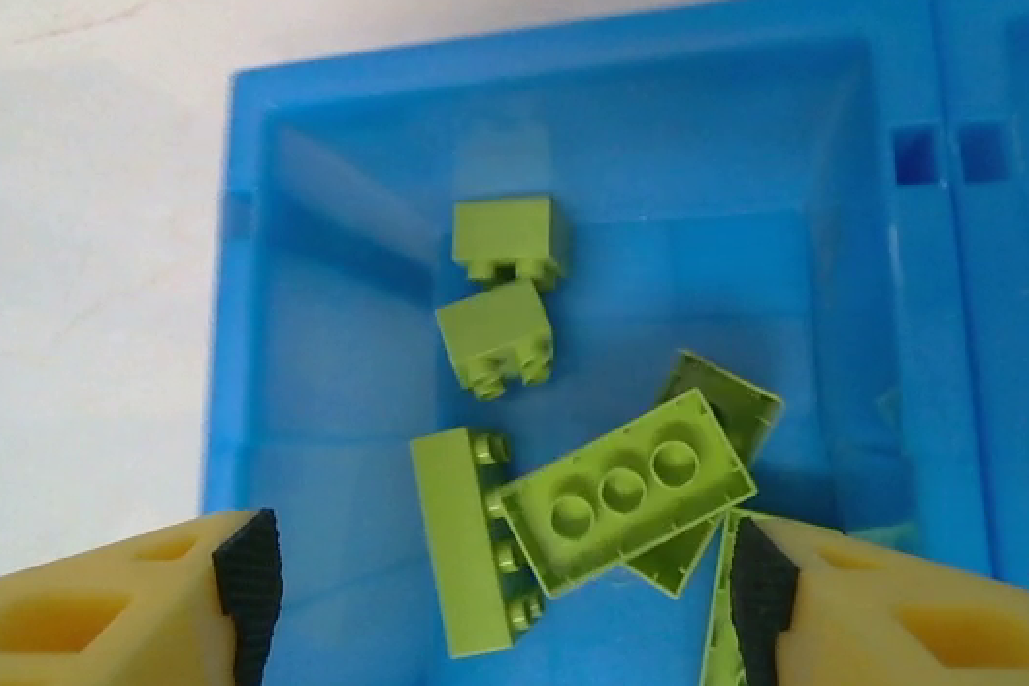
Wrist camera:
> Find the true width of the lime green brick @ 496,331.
Approx. 32 millimetres.
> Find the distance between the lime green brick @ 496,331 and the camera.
Approx. 232 millimetres.
